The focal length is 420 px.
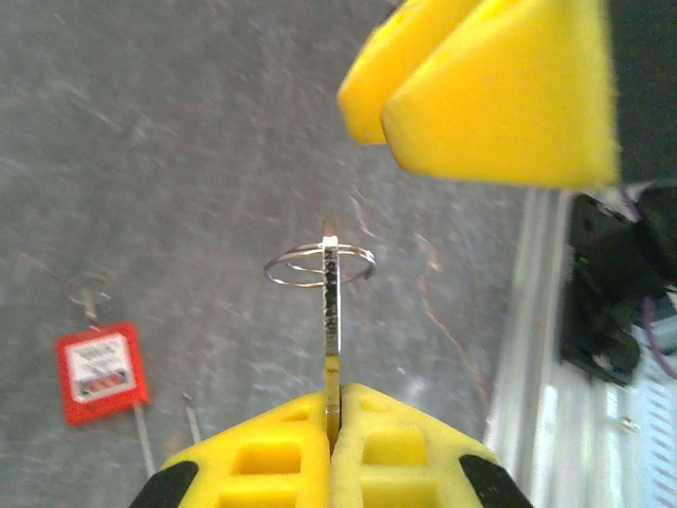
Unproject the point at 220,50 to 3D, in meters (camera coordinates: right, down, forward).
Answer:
(-0.105, -0.191, 0.386)

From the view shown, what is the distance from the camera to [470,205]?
0.394 meters

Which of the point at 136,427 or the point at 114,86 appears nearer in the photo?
the point at 136,427

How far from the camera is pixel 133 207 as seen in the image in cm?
28.9

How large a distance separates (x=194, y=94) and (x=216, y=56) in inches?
2.19

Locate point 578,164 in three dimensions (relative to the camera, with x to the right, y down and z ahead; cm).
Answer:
(4.0, -1.5, 6.7)

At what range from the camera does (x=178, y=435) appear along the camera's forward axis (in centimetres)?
23.4

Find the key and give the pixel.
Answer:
[331, 323]

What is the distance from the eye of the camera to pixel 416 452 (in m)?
0.065

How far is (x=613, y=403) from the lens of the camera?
0.339 meters

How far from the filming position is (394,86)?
4.40 inches

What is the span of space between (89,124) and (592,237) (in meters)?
0.464

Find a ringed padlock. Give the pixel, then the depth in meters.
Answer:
(101, 370), 0.219 meters

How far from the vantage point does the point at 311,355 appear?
0.920ft

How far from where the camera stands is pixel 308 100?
39.2 cm

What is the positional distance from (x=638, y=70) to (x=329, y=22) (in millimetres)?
464

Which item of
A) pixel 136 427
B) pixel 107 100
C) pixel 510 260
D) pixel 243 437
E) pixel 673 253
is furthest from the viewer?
pixel 510 260

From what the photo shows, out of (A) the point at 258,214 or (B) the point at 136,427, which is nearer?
(B) the point at 136,427

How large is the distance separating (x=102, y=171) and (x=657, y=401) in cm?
48.5
